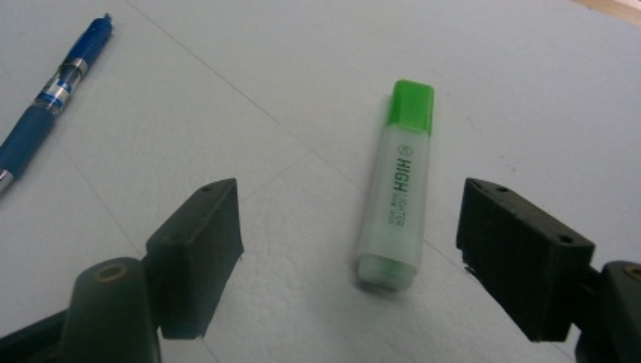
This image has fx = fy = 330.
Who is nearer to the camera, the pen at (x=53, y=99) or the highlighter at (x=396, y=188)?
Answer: the highlighter
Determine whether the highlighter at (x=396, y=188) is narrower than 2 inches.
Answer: yes
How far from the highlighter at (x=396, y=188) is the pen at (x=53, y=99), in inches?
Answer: 7.2 inches
